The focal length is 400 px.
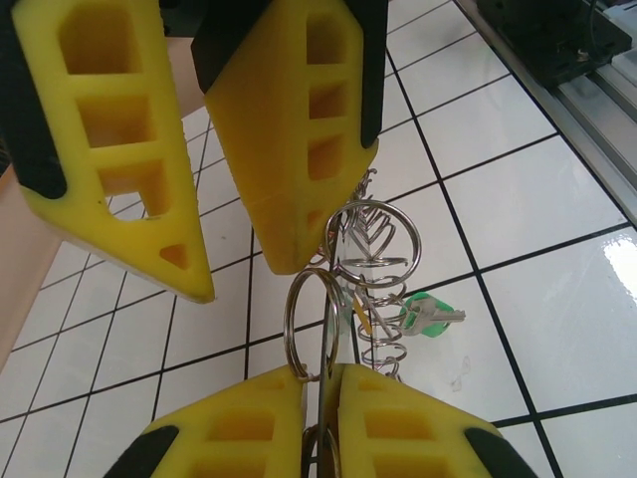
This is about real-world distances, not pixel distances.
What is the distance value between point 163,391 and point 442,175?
321 mm

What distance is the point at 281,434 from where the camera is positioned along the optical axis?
0.062 m

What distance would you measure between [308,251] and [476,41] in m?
0.446

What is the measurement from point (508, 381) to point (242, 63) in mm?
232

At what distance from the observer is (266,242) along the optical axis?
4.10 inches

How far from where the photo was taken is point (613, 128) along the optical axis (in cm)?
29.5

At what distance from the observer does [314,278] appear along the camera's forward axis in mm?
353

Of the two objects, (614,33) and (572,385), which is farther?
(614,33)

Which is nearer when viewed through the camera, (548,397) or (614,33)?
(548,397)

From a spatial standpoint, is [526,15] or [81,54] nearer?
[81,54]

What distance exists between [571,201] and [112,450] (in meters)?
0.431

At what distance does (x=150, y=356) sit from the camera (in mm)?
398

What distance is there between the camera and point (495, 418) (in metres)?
0.227

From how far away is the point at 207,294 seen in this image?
0.082m

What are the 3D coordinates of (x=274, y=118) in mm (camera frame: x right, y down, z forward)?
(-9, -27, 87)

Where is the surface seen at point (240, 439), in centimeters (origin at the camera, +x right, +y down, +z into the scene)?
(-1.4, 3.7, 7.3)

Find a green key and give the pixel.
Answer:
(428,318)

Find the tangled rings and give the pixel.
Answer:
(383, 300)

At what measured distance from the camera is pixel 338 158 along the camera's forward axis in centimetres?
9.4
